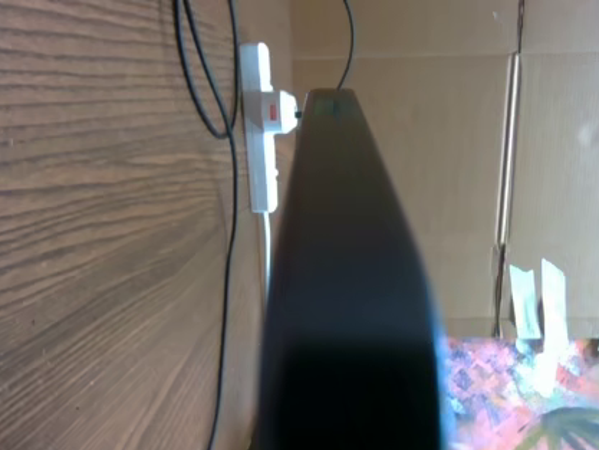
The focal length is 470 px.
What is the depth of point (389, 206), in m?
0.06
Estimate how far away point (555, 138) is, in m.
0.93
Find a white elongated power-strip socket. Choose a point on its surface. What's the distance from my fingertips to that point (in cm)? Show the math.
Where the fingertips would meet: at (330, 424), depth ≈ 9.5 cm
White elongated power-strip socket: at (270, 107), depth ≈ 55.3 cm
Ahead = object depth − fingertip depth = 55.3 − 9.5 = 45.8 cm
Right of the fingertips ≈ -7.5 cm
Down from the fingertips ≈ -21.4 cm
Straight-line distance = √(ahead² + right² + down²) = √(45.8² + (-7.5)² + (-21.4)²) = 51.1 cm
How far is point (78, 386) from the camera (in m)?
0.24
